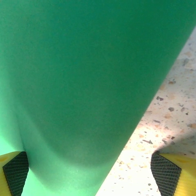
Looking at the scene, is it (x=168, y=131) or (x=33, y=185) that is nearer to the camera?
(x=168, y=131)

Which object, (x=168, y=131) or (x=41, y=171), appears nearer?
(x=168, y=131)

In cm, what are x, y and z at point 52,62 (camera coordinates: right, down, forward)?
(-2.0, -1.5, 6.8)

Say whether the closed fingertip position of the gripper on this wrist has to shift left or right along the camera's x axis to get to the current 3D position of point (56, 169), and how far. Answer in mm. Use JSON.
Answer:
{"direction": "left", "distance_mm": 23}

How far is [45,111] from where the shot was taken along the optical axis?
8.1cm

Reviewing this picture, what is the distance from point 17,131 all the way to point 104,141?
5.2cm

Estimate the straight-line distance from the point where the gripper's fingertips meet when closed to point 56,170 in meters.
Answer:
0.028

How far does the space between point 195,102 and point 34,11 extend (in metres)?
0.076

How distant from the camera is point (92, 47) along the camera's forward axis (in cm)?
6.2

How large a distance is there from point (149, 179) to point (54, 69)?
0.089 metres

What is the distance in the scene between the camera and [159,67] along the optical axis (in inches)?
2.50

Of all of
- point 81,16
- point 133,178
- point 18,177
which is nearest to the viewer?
point 81,16

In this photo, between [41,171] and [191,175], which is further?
[41,171]

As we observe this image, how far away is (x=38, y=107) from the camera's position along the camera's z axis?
0.080 metres

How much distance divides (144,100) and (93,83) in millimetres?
24

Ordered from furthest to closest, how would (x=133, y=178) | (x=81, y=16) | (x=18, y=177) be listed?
(x=133, y=178) > (x=18, y=177) > (x=81, y=16)

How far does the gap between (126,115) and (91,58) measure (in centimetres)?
3.1

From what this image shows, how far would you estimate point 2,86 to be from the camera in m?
0.081

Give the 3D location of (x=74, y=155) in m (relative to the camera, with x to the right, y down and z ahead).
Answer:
(-0.014, 0.033, 0.092)

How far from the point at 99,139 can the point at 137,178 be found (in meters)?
0.043

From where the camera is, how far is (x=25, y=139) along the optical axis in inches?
3.71

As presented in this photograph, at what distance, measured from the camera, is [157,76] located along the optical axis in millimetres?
66

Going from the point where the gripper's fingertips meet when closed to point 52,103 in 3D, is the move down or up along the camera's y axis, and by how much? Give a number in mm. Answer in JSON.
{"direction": "up", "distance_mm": 33}

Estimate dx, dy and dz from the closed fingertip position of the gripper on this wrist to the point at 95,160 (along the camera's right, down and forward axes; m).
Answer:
(0.003, 0.001, 0.002)

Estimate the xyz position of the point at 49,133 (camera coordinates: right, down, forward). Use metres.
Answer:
(-0.027, 0.020, 0.087)

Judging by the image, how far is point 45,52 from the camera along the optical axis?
66 millimetres

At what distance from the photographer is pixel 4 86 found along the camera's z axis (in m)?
0.080
